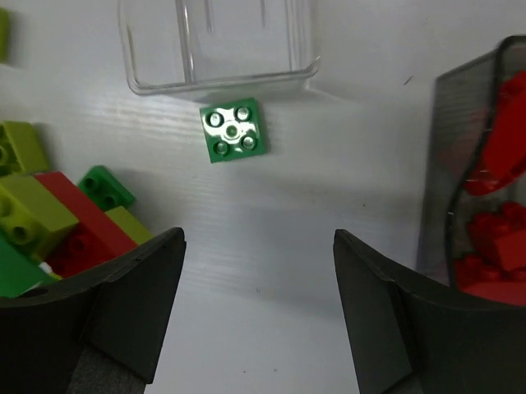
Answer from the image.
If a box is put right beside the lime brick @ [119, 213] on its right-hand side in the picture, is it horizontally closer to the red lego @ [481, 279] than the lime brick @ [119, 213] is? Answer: Yes.
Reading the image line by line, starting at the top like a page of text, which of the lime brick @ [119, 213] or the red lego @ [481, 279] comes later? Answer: The red lego.
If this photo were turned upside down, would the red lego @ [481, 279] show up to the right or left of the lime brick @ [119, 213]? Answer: Left.
